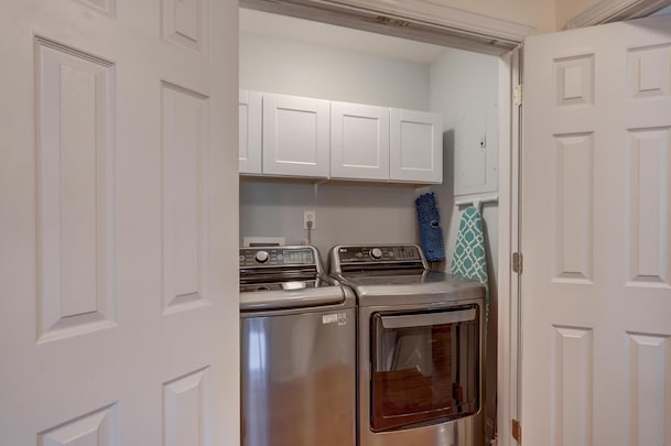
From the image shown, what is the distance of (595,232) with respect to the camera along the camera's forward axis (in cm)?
130

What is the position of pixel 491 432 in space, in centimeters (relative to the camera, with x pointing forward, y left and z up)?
(182, -85, -114)

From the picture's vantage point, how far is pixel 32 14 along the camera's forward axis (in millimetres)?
629

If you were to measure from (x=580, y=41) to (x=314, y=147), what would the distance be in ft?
4.27

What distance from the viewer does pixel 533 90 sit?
1407 mm

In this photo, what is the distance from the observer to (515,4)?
1470 millimetres

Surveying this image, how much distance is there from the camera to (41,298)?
644 millimetres

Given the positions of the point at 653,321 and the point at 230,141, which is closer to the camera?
the point at 230,141

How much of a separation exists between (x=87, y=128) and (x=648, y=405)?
76.5 inches

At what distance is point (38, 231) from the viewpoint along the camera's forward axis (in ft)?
2.10

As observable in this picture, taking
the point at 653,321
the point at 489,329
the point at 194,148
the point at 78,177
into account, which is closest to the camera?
the point at 78,177

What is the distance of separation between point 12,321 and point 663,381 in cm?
190

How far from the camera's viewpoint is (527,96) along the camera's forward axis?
142 cm

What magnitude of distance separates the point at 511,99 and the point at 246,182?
1.53 m

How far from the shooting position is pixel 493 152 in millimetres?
1944

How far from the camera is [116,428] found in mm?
746

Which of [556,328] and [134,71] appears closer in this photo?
[134,71]

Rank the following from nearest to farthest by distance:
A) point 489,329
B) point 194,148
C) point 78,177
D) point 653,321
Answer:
1. point 78,177
2. point 194,148
3. point 653,321
4. point 489,329

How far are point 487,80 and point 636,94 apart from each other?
0.88m

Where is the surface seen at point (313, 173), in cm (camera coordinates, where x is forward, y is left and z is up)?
(201, 13, 29)

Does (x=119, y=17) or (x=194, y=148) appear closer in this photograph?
(x=119, y=17)

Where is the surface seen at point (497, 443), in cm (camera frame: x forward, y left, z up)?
(160, -77, -105)

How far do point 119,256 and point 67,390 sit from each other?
0.28m
